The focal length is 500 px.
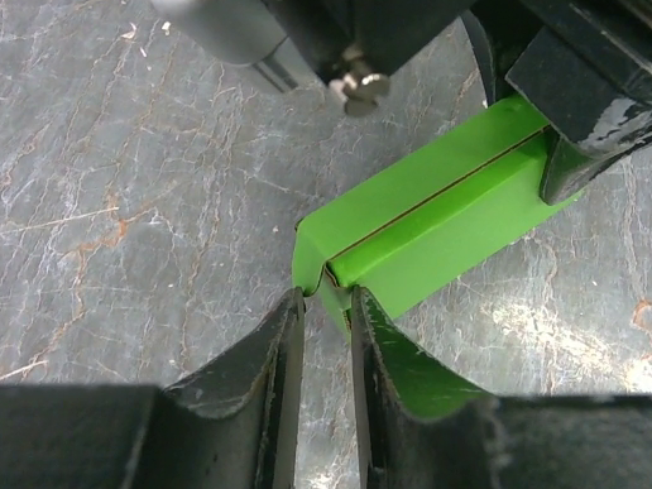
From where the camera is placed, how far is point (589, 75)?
76mm

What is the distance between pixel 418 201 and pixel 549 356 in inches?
5.23

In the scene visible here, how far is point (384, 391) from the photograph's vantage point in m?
0.079

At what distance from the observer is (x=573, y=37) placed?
0.247 feet

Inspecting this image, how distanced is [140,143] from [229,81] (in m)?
0.063

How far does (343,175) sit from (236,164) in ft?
0.198

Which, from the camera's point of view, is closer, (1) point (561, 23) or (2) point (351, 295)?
(1) point (561, 23)

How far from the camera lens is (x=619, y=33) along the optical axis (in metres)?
0.071

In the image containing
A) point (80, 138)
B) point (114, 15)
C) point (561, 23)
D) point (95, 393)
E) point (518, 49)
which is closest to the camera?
point (95, 393)

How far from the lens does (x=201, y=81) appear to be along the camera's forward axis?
11.66 inches

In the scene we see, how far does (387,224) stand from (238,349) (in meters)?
0.066

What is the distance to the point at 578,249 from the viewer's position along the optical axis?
0.244 meters

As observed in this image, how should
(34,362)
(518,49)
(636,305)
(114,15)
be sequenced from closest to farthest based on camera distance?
(518,49)
(636,305)
(34,362)
(114,15)

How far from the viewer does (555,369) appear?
231 mm

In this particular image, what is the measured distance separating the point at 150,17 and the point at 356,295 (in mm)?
264

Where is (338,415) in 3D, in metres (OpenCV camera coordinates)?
(0.006, 0.081, 0.237)

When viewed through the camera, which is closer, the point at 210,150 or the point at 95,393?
the point at 95,393

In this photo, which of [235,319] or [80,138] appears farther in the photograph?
[80,138]

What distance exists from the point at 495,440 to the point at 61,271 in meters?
0.287

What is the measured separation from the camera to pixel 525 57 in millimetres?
84

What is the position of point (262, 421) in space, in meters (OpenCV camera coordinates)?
(-0.009, 0.025, 0.070)

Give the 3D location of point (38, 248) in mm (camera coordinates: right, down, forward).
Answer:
(-162, 2, 279)

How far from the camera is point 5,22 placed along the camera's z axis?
32.6 cm
